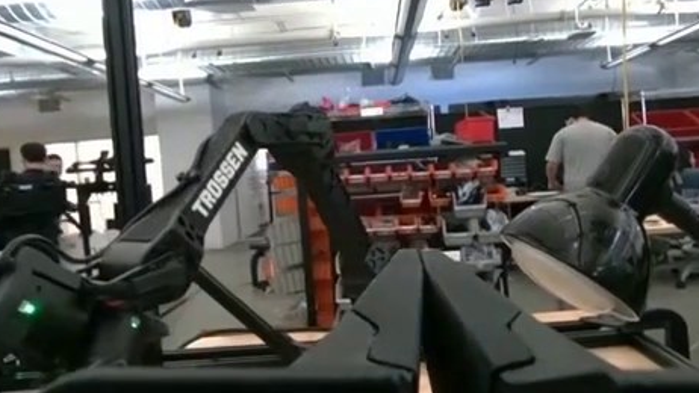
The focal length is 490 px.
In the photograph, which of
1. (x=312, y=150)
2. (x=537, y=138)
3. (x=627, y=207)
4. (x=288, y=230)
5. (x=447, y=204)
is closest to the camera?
(x=627, y=207)

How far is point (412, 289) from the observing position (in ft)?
0.270

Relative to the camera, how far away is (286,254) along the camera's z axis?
9.097ft

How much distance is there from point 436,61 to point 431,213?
9.850ft

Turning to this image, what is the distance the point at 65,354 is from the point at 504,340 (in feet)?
1.347

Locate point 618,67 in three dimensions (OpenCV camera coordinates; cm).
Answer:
(264.7, -127.4, 467.3)

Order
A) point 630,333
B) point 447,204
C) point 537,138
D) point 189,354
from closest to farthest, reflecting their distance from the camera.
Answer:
point 630,333, point 189,354, point 447,204, point 537,138

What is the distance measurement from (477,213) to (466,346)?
2242 mm

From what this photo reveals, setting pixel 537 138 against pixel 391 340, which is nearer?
pixel 391 340

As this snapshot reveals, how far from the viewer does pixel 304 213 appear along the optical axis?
255.2 centimetres

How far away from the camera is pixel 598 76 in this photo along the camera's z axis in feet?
15.325

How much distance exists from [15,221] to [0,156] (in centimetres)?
217.8

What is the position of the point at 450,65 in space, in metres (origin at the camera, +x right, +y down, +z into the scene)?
(1.014, -1.316, 4.856)

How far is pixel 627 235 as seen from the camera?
38.4 cm

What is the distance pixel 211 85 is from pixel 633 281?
5135 millimetres

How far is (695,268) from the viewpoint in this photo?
3.489 metres

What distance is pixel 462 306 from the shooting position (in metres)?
0.074

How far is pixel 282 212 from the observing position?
2.745m

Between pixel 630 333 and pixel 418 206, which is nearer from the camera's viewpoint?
pixel 630 333

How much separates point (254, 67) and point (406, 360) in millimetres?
5110

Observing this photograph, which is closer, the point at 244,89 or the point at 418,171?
the point at 418,171

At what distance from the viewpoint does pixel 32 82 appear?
461.6 centimetres

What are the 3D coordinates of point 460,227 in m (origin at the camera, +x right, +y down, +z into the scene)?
(0.518, 0.143, 2.263)
